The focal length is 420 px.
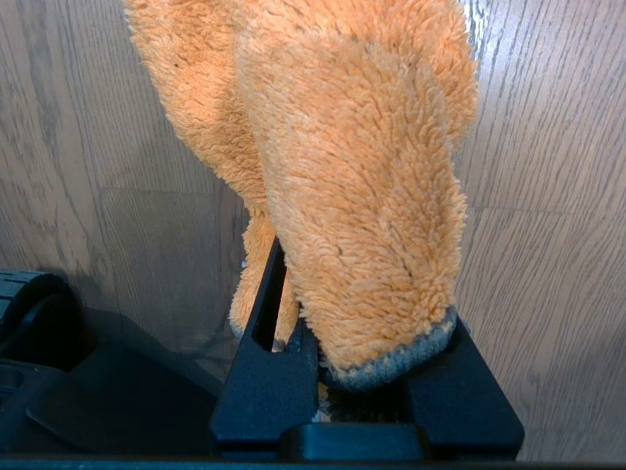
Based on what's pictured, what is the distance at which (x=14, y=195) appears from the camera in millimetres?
434

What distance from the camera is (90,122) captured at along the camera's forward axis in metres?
0.397

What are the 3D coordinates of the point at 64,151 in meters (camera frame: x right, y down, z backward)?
(-0.245, -0.082, -0.410)

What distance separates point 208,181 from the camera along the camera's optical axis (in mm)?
418

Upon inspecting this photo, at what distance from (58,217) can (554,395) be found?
596mm

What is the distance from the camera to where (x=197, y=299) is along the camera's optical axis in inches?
18.81

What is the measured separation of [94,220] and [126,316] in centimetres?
12.2

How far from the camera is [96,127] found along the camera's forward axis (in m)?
0.399

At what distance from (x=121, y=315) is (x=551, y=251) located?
47.8 cm

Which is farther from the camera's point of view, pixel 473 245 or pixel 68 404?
pixel 473 245

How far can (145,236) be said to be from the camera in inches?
17.60

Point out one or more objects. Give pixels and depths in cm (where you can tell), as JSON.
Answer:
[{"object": "orange-tan cloth", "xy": [345, 163]}, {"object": "floor", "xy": [594, 195], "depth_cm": 39.5}]

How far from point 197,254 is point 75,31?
232 mm

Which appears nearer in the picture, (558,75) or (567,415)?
(558,75)

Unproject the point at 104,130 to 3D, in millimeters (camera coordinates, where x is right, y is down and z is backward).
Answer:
(-199, -99, -400)

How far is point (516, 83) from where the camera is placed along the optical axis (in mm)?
371

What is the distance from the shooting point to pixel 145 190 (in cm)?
42.5
